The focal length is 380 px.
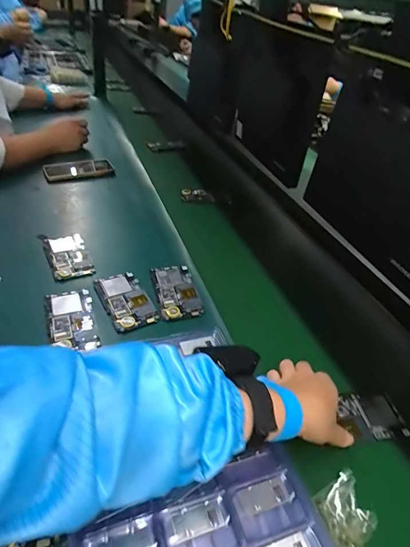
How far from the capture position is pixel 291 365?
0.46 m

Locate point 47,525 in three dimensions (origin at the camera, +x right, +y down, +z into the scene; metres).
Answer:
(-0.096, 0.153, 0.231)

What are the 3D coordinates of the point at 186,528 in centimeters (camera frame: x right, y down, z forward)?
(-1.6, 21.9, 32.7)

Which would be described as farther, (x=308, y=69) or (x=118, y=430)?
(x=308, y=69)

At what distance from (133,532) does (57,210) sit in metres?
0.64

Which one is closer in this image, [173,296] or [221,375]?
[221,375]

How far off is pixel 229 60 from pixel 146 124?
38.5 centimetres

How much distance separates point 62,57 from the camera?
220.1 cm

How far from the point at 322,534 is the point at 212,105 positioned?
1.28 meters

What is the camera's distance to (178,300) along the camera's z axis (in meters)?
0.60

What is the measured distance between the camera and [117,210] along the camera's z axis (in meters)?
0.83

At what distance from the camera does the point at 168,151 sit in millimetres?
1156

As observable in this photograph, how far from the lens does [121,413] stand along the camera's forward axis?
0.26 metres

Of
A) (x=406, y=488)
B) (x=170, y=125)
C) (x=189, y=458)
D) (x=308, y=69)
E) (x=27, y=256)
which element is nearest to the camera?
(x=189, y=458)

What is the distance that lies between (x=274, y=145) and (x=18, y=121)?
2.552 feet

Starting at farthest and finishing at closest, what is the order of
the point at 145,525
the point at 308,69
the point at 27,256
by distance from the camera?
the point at 308,69 → the point at 27,256 → the point at 145,525

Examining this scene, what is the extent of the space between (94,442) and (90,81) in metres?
1.80

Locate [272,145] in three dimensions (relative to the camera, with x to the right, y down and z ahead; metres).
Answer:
(0.164, -0.309, 0.919)

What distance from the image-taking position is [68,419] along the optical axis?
0.24 metres

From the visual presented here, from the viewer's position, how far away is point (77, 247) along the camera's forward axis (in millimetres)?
710

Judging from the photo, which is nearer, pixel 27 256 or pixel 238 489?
pixel 238 489

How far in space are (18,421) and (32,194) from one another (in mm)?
774

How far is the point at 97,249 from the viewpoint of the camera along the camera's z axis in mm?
746
